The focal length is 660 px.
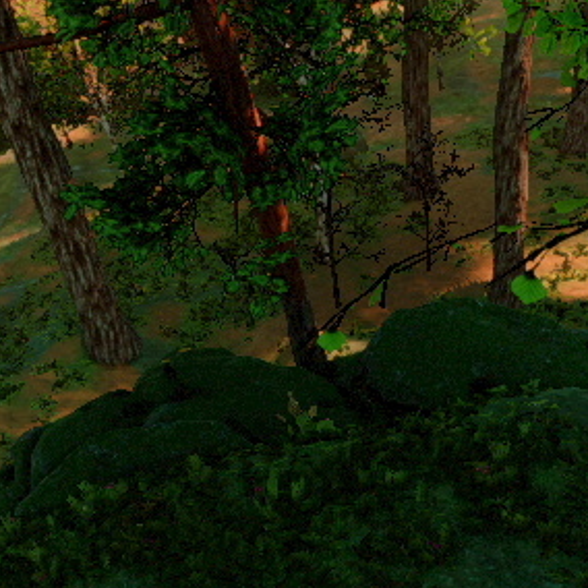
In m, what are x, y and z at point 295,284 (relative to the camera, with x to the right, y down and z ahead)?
(-0.03, -0.06, 13.61)

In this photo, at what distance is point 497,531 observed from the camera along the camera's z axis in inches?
276

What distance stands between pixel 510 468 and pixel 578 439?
0.97 metres

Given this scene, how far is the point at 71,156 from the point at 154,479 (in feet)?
155

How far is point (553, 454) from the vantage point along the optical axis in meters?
7.77

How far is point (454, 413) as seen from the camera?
8825 millimetres

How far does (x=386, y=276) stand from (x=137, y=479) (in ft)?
22.8

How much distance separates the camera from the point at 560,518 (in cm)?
704

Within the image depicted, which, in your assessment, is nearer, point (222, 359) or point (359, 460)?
point (359, 460)

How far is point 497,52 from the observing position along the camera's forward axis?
158 feet

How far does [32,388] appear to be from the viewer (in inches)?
900

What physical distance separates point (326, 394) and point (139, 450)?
3741mm

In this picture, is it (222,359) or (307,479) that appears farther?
(222,359)

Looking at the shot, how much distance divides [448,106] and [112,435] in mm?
36703

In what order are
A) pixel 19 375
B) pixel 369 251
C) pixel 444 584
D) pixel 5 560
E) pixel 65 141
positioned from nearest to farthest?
pixel 444 584, pixel 5 560, pixel 19 375, pixel 369 251, pixel 65 141

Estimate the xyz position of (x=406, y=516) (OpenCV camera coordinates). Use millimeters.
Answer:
(1252, 2501, 7165)

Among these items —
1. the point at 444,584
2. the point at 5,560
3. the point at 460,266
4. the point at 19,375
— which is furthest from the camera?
the point at 460,266

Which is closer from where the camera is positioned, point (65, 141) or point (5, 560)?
point (5, 560)

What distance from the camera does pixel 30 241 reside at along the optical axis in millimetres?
37636

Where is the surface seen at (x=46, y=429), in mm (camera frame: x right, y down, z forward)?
(-4634, 2543, 11756)

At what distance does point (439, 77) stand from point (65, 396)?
105 feet

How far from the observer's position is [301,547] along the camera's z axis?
6.95 m

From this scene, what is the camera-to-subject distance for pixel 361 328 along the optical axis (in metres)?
24.7
